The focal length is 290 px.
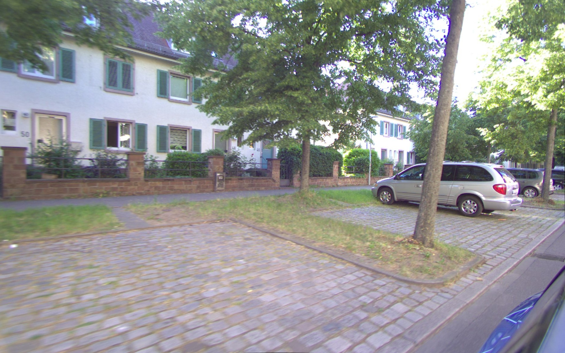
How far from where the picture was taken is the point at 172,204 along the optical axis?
861cm

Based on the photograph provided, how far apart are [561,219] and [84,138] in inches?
729

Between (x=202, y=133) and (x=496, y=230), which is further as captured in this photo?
(x=202, y=133)

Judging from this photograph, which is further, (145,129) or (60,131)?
(145,129)

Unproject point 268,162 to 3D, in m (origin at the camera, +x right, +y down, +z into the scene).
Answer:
(-0.51, -0.51, 15.10)

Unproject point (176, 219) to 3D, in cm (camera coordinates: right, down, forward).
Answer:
(-244, 106, 697)

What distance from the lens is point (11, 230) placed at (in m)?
5.27

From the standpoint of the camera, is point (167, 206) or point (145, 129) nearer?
point (167, 206)

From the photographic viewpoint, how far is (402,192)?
1129 centimetres

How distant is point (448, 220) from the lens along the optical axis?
27.4 feet

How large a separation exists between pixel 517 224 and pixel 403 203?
13.1 feet

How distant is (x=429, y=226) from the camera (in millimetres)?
7544

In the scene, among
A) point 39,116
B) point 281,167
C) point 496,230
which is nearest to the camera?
point 496,230

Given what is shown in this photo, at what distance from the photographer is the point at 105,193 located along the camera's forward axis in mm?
10078

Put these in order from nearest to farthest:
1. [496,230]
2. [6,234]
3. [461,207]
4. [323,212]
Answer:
1. [6,234]
2. [496,230]
3. [323,212]
4. [461,207]

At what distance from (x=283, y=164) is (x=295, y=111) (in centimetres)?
764

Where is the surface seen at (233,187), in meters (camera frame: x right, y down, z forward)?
(-2.10, 0.63, 13.51)

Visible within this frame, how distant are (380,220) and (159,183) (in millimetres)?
8175

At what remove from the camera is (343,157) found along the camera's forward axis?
2145 centimetres

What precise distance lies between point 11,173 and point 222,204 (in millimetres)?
6247

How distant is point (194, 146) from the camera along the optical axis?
16.3 metres

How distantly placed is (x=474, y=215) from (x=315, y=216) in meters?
5.54

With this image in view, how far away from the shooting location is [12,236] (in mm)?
4999
